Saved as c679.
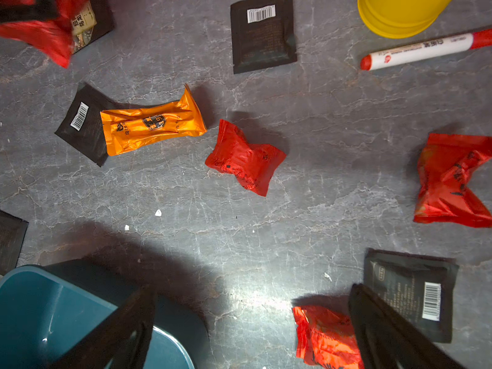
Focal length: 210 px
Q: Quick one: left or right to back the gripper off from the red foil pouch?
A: left
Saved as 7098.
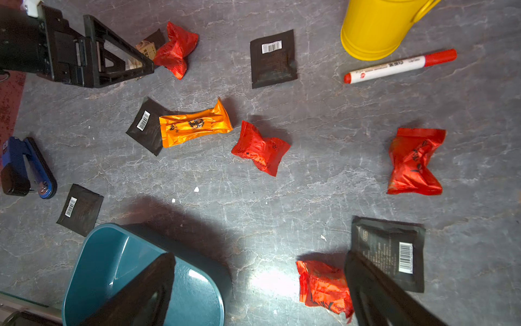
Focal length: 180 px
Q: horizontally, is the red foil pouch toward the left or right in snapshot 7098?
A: right
